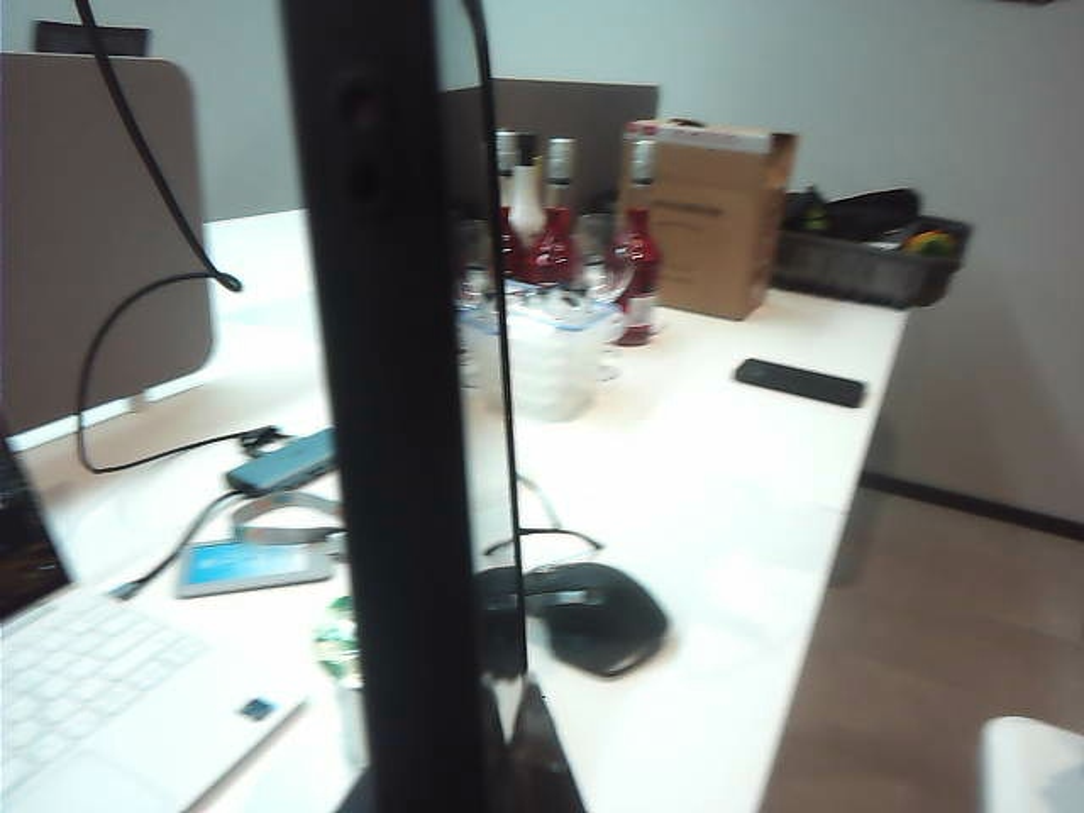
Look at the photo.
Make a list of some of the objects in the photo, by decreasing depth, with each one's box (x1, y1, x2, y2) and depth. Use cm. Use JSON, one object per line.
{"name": "black plastic basket", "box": [772, 217, 972, 308], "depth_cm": 147.3}
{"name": "brown cardboard box", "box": [622, 120, 798, 320], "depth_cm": 123.8}
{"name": "red glass bottle", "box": [500, 207, 525, 279], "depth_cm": 107.1}
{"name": "red glass bottle", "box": [615, 207, 662, 346], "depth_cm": 106.6}
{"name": "red glass bottle", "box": [522, 207, 581, 286], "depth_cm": 103.6}
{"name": "black smartphone", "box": [733, 359, 866, 408], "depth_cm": 103.1}
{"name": "white plastic container", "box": [461, 296, 623, 422], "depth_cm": 82.8}
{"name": "black smartphone", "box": [225, 429, 335, 496], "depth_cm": 70.8}
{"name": "black computer mouse", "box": [523, 562, 669, 678], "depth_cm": 51.2}
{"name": "white laptop", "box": [0, 415, 303, 813], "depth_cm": 44.5}

